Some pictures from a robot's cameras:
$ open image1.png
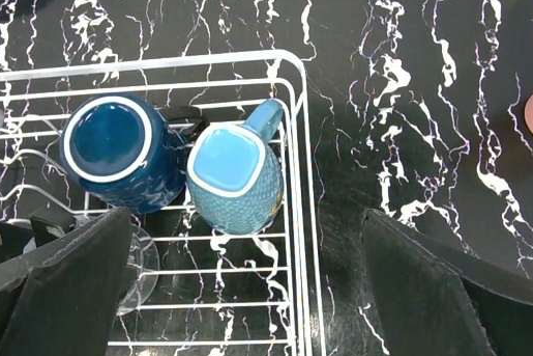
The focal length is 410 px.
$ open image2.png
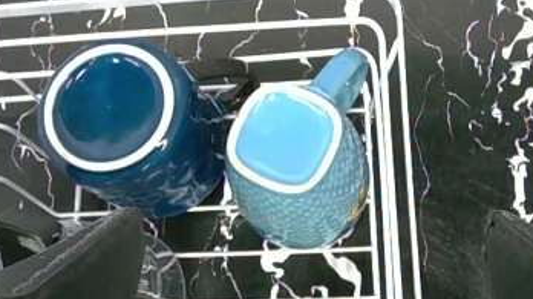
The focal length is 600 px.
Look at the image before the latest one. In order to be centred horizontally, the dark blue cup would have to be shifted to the right.
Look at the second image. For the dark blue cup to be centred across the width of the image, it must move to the right.
